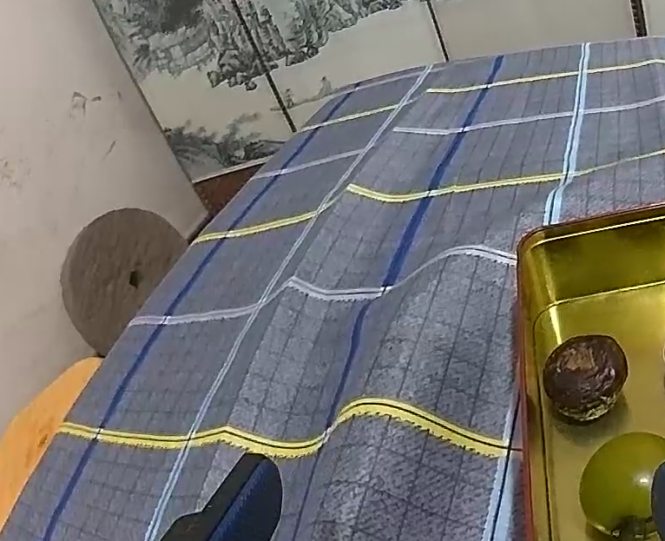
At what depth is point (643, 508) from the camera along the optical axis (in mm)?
128

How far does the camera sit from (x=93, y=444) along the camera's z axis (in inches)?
13.19

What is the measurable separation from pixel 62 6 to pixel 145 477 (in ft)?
5.536

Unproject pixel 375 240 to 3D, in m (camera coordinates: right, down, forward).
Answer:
(0.029, -0.020, 0.362)

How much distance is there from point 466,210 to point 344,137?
9.90 inches

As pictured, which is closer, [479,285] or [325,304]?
[479,285]

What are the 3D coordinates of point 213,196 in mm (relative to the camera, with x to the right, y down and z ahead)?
(-424, -259, 1844)

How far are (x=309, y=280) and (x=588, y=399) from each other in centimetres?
20.2

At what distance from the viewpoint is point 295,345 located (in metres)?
0.308

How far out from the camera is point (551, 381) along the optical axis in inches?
7.54

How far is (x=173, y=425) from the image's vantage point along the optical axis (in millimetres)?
310

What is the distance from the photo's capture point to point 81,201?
1541mm

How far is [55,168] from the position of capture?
4.820ft

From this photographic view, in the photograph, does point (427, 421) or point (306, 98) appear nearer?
point (427, 421)

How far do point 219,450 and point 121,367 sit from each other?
0.172 meters

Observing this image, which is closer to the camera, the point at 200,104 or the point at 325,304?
the point at 325,304

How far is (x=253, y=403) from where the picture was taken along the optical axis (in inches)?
11.01

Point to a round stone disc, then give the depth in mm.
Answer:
(120,292), 1541 mm
